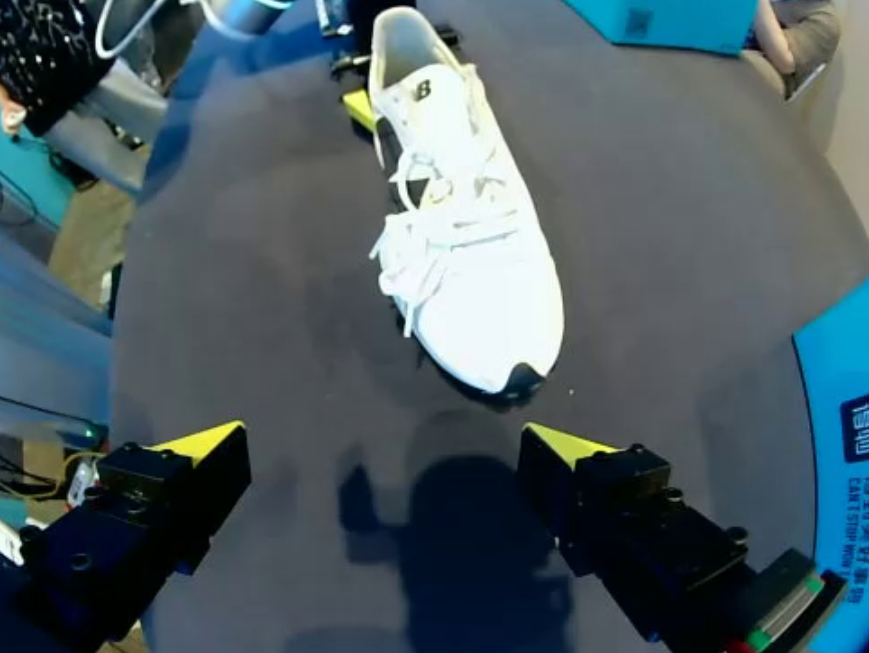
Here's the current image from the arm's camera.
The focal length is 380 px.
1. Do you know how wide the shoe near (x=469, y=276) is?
8.6 centimetres
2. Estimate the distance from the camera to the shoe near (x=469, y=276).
20.6 centimetres
